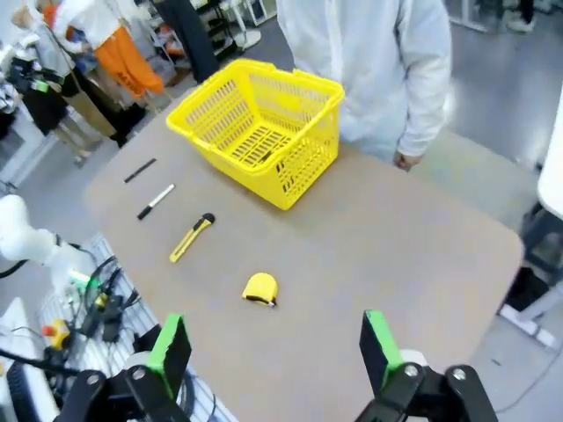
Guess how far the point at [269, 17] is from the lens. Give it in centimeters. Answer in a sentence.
The range from the camera to the point at [269, 17] is 325.0 cm.
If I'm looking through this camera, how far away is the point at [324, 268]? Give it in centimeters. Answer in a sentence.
The distance from the camera to the point at [324, 268] is 59.9 cm.
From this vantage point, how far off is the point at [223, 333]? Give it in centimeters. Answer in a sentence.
From the lens, the point at [223, 333] is about 58.5 cm away.
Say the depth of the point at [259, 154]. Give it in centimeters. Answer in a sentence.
The estimated depth of the point at [259, 154] from the camera is 80.5 cm.
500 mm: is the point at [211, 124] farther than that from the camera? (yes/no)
yes
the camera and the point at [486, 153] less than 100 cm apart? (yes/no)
no
